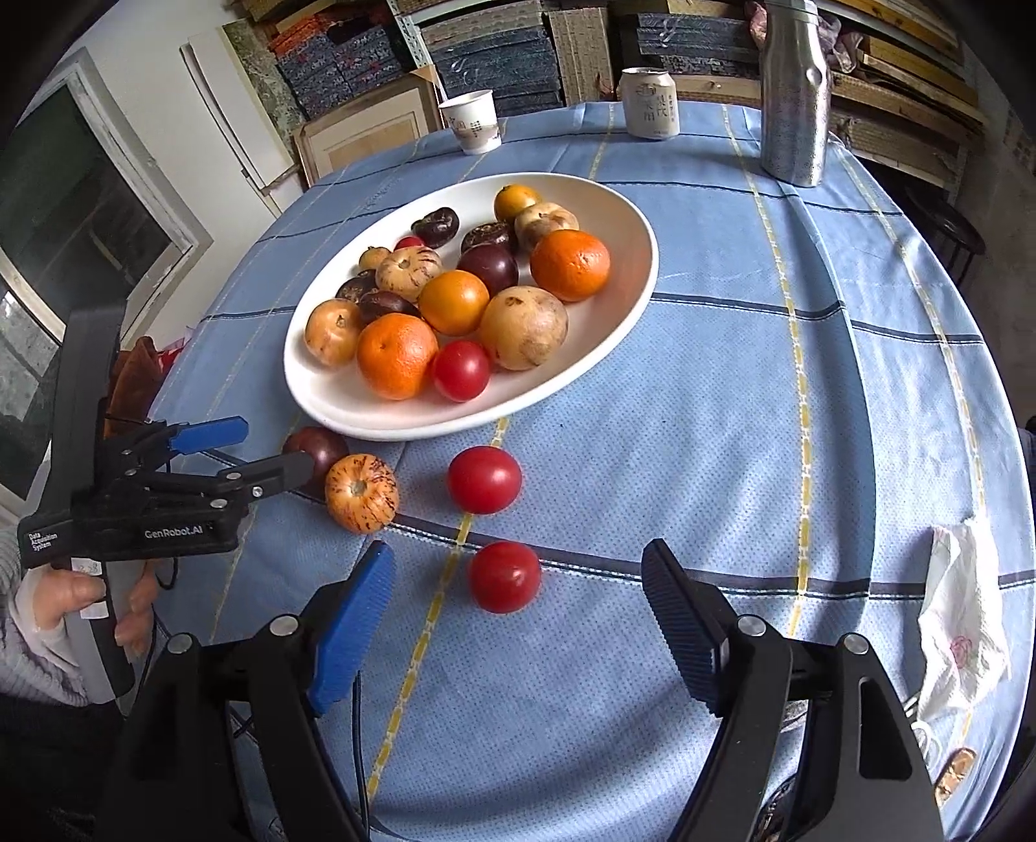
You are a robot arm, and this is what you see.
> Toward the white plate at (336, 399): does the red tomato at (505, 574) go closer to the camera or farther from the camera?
Farther.
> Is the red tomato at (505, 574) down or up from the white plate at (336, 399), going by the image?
Down.
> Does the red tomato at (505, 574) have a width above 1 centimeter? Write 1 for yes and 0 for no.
1
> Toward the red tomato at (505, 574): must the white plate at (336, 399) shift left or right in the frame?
Right.
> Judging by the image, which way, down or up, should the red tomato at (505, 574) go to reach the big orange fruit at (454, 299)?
Up.
